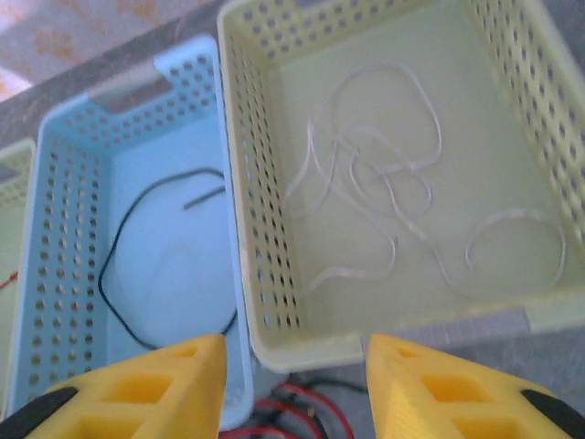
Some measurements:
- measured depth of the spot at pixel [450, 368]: 2.8 inches
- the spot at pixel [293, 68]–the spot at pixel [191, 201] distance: 6.7 inches
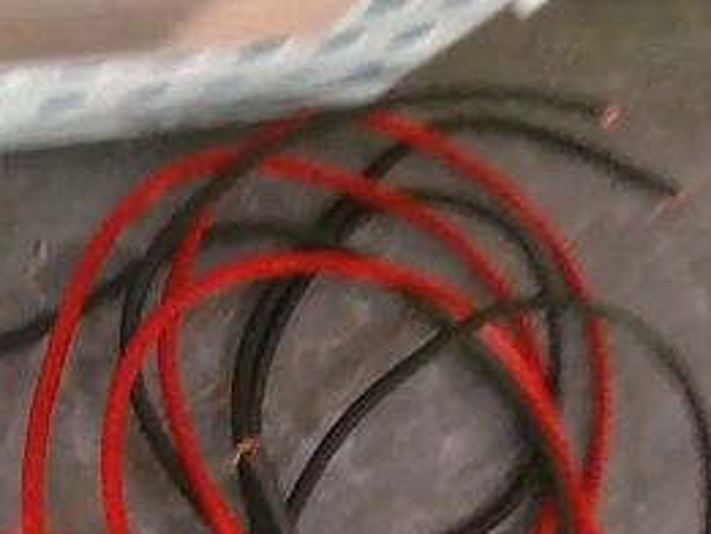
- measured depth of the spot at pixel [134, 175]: 7.8 inches
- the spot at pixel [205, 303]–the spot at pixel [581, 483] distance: 3.3 inches
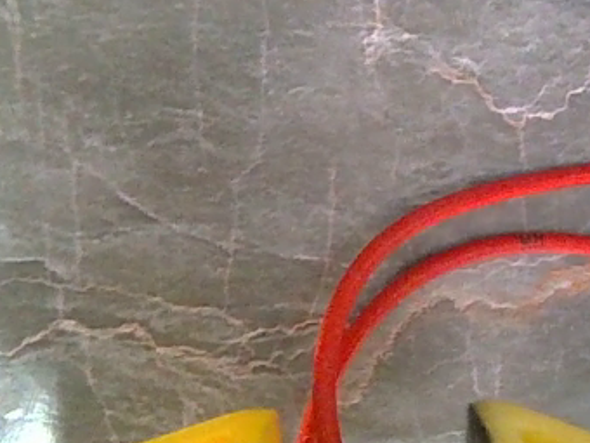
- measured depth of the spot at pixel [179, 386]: 4.2 inches
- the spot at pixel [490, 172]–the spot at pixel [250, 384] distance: 2.0 inches
